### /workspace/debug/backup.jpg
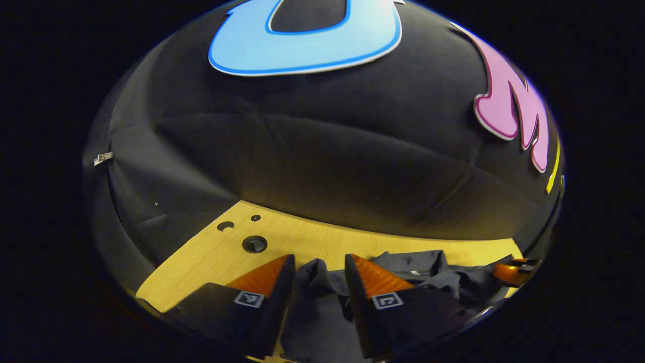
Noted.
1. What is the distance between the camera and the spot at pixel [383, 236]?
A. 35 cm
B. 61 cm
A.
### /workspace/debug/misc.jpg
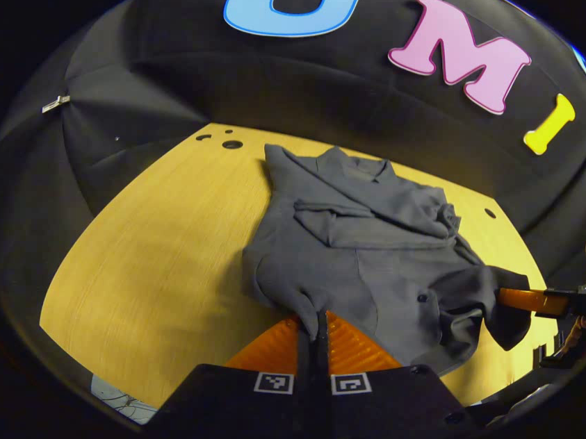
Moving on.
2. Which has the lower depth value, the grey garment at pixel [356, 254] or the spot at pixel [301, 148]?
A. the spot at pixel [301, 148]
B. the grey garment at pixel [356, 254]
B.
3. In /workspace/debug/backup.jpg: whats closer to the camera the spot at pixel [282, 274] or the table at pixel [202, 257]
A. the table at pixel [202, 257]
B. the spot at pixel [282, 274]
B.
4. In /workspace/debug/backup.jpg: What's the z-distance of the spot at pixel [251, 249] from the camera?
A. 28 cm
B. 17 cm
A.
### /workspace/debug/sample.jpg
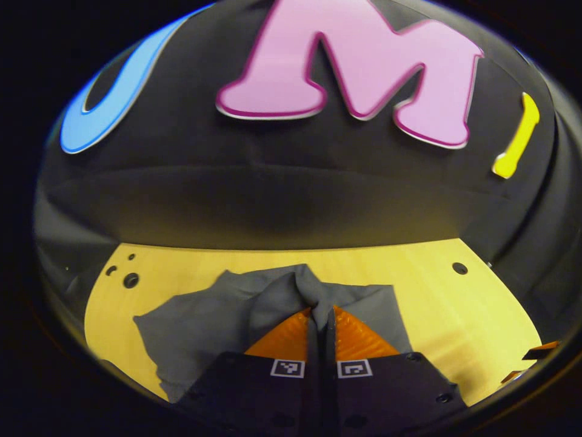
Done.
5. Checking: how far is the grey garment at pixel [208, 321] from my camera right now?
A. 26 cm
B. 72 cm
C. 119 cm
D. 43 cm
A.
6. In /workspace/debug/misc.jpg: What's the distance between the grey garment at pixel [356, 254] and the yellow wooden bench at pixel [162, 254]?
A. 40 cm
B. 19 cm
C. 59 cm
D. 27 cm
D.
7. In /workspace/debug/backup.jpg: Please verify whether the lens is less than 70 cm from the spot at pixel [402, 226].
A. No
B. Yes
B.
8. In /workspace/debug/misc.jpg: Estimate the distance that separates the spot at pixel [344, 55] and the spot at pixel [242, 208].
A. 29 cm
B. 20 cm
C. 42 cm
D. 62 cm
C.
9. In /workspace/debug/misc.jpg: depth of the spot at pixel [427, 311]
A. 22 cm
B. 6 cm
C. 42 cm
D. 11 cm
A.
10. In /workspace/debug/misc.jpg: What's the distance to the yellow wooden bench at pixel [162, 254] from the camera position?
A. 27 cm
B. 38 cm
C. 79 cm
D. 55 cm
A.
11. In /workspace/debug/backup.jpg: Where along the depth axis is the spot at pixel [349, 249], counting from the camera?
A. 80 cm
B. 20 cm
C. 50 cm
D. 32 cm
D.
